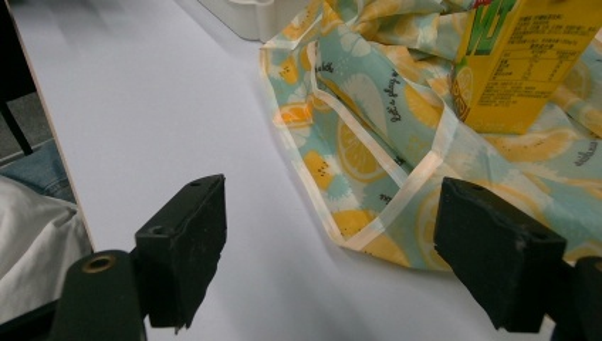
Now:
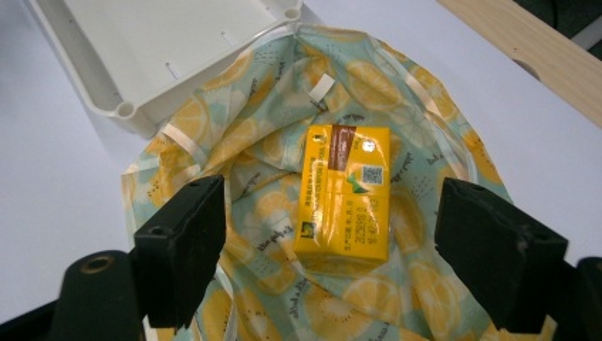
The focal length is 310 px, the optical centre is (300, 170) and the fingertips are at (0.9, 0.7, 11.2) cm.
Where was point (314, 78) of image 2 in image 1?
out of view
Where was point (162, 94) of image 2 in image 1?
out of view
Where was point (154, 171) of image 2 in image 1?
[285, 54]
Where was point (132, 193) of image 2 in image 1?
[267, 69]
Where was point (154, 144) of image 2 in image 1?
[287, 29]
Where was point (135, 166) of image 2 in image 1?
[271, 43]
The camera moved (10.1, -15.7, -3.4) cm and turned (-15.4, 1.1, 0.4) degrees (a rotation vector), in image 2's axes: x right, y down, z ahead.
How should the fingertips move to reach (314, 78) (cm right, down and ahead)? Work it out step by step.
Same point in image 1: out of view, so can't triangulate
Depth by eye: about 25.2 cm
Right of the camera = (x - centre x) * depth / focal length = (314 - 300) * 25.2 / 310 = 1.1 cm
Down from the camera = (y - centre y) * depth / focal length = (78 - 170) * 25.2 / 310 = -7.5 cm
Offset = (right, down, depth) - fingertips = (1.1, -7.5, 25.2) - (0.9, 0.7, 11.2) = (0.2, -8.2, 14.0) cm
Would closing now pinch that exact spot? no
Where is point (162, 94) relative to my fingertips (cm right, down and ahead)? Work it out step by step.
Same point in image 1: out of view, so can't triangulate
Depth by eye: about 24.7 cm
Right of the camera = (x - centre x) * depth / focal length = (162 - 300) * 24.7 / 310 = -11.0 cm
Down from the camera = (y - centre y) * depth / focal length = (94 - 170) * 24.7 / 310 = -6.1 cm
Offset = (right, down, depth) - fingertips = (-11.0, -6.1, 24.7) - (0.9, 0.7, 11.2) = (-11.9, -6.8, 13.5) cm
Would closing now pinch that exact spot? no
